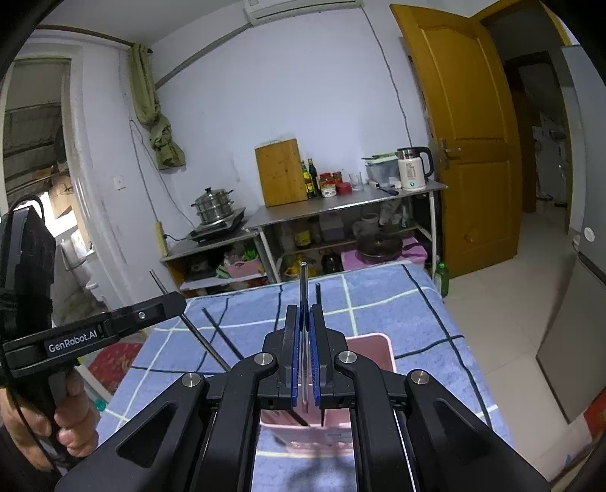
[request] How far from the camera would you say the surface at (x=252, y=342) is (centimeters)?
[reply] 47.4 cm
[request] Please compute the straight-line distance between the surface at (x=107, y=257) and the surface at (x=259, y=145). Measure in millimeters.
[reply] 1283 mm
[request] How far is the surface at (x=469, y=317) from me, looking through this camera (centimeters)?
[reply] 109.9 cm
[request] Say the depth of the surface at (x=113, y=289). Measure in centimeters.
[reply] 147.6 cm
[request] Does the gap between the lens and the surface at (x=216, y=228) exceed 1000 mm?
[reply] yep
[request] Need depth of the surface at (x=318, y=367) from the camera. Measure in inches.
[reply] 3.0 in
